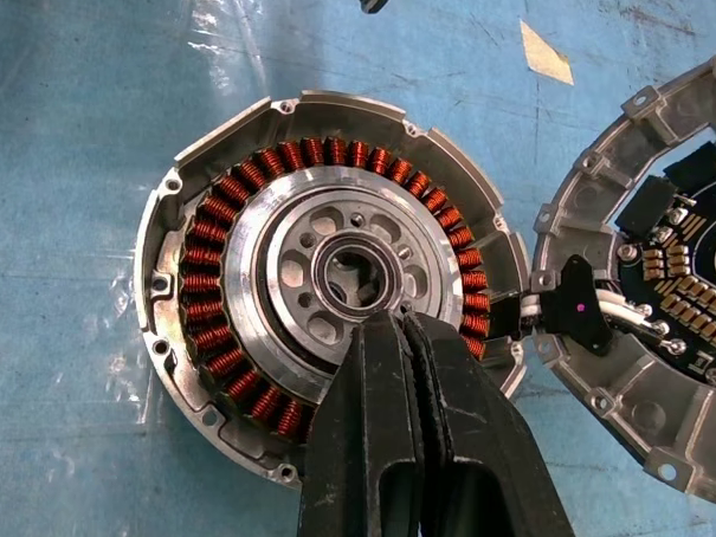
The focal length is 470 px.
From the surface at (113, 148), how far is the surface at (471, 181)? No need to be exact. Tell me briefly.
Approximately 10 cm.
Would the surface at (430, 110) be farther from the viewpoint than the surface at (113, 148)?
Yep
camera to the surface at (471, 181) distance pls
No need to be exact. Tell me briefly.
About 13 cm.
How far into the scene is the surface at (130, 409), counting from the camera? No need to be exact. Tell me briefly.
Somewhere near 11 cm.
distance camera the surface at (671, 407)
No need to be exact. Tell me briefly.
Estimated at 10 cm.
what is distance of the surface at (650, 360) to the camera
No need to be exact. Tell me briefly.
About 10 cm from the camera.
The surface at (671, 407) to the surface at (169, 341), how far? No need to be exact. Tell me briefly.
11 cm or so.
